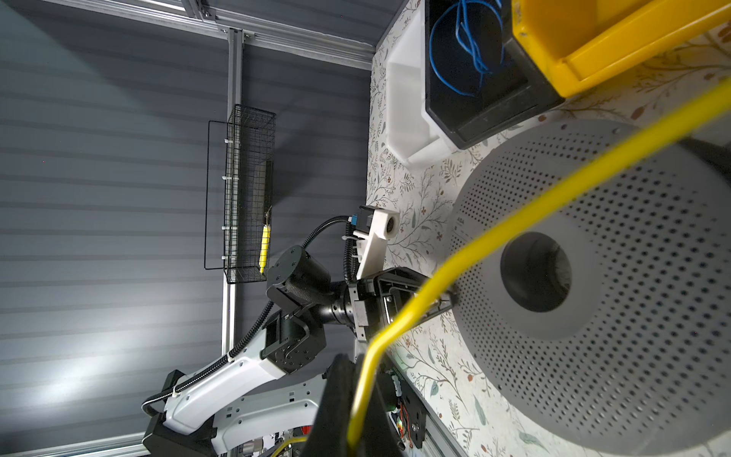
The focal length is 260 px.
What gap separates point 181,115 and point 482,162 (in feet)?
2.381

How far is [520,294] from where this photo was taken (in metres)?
0.210

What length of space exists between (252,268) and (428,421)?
0.522m

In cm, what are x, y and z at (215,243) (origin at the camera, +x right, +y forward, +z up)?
(-36.8, 68.9, -5.2)

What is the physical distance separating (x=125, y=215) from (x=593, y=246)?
85.4cm

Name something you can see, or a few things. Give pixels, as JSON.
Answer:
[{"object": "yellow wire", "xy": [514, 226]}]

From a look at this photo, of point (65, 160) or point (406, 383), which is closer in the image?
point (406, 383)

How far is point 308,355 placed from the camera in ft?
1.161

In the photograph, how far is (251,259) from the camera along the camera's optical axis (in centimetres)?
71.1

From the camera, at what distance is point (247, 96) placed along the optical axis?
70.0 centimetres

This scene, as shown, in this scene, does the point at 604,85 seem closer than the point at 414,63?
Yes

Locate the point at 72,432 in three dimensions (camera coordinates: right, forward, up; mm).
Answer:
(-687, 629, -485)

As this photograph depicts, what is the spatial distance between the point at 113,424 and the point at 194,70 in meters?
0.871

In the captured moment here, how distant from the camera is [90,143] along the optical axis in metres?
0.608

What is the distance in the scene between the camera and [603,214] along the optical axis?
14.4 centimetres

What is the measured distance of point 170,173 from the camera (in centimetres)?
65.6

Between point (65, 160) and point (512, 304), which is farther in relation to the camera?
point (65, 160)

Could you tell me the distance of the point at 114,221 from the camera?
24.75 inches
